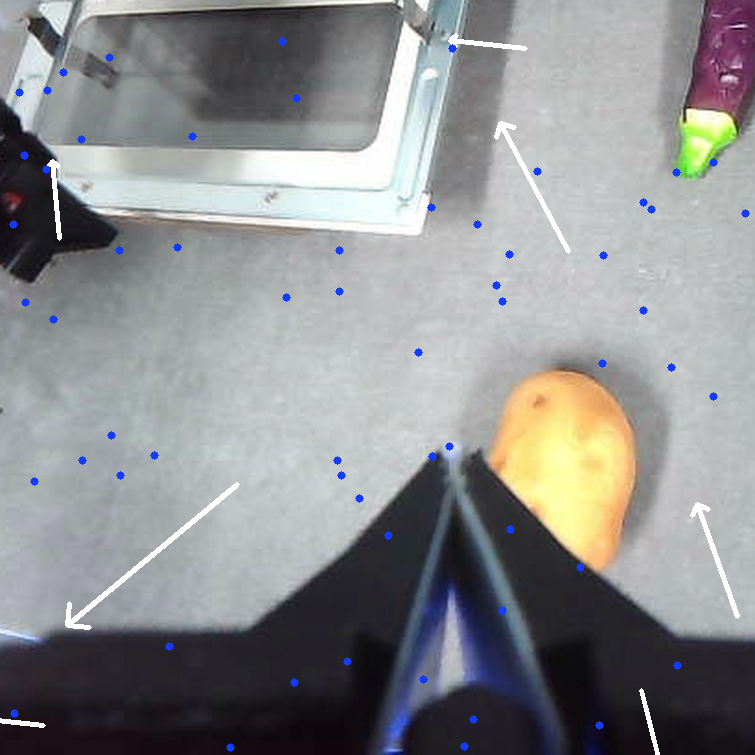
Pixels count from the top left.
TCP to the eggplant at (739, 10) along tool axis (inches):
11.7
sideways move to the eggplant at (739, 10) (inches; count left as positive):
-5.1
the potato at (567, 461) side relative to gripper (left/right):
right
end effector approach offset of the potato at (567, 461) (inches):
7.2
